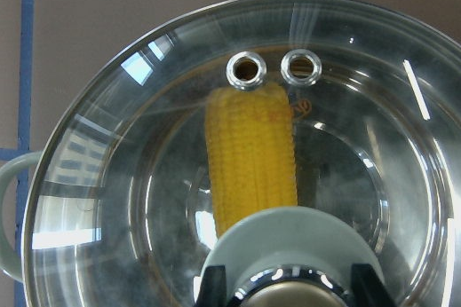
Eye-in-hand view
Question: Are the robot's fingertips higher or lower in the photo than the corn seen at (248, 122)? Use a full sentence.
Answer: The robot's fingertips are lower in the photo.

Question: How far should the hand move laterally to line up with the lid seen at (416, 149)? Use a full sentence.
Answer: Taken left-right from the claw, the lid seen at (416, 149) is located 0.081 m right.

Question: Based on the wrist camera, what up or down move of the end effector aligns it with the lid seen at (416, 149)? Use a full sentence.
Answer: In end-effector coordinates, the vertical delta from the gripper's pointing axis to the lid seen at (416, 149) is 0.043 m up.

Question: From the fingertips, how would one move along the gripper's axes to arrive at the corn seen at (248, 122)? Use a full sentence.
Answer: The displacement from the fingertips to the corn seen at (248, 122) in the end-effector frame is 0.017 m left, 0.060 m up and 0.069 m forward.

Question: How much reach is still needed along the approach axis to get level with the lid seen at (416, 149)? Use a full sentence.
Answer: Looking down the gripper's axis, the fingertips are behind the lid seen at (416, 149) by 0.085 m.

